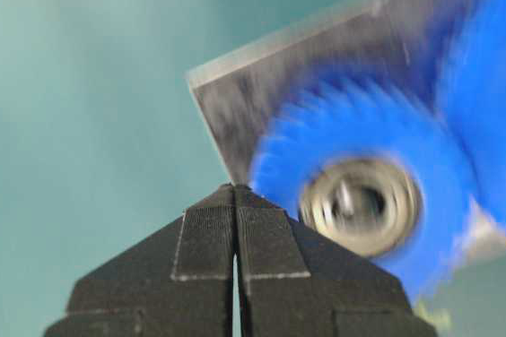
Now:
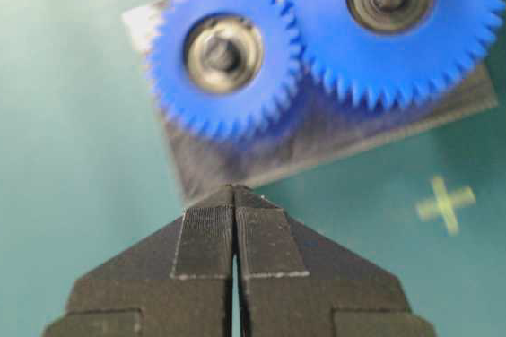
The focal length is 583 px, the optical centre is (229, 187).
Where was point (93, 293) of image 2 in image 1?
on the gripper
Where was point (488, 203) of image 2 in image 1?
out of view
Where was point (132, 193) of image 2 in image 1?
hidden
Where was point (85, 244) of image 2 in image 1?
hidden
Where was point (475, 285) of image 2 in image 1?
out of view
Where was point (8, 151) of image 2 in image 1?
[40, 235]
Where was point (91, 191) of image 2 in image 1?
hidden
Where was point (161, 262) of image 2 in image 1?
on the gripper
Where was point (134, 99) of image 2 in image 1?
[187, 173]
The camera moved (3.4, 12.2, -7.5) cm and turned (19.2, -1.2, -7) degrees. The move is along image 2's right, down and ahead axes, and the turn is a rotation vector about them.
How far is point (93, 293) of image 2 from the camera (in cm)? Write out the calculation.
Match in image 1: it moves with the camera, so can't triangulate
Estimated depth ≈ 8.6 cm
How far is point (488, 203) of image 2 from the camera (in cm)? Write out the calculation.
Match in image 1: out of view, so can't triangulate
Estimated depth ≈ 27.4 cm
